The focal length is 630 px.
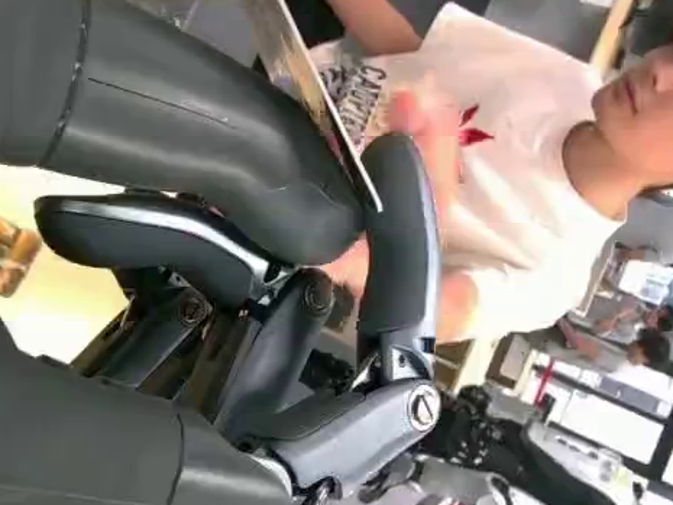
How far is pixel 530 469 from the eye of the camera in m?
1.71

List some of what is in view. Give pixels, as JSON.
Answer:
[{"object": "card", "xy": [303, 71]}]

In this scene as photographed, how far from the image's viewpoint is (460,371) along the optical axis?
7.645ft

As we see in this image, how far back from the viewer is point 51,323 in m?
0.55

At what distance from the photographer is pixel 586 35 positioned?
2.71m
